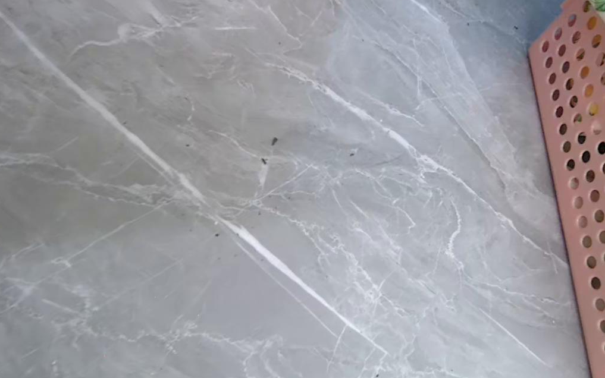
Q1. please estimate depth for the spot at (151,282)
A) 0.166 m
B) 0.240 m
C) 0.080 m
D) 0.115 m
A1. B)

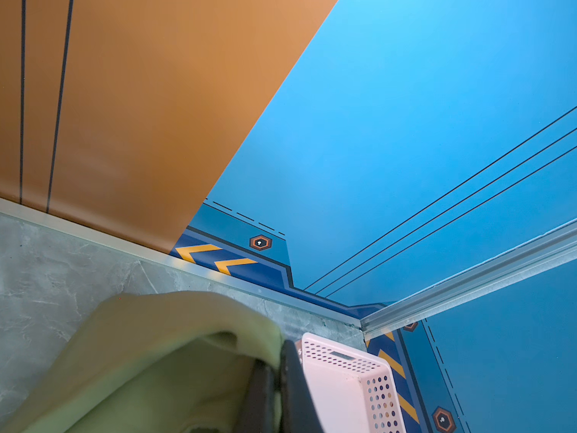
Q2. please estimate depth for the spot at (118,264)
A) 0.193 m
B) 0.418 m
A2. B)

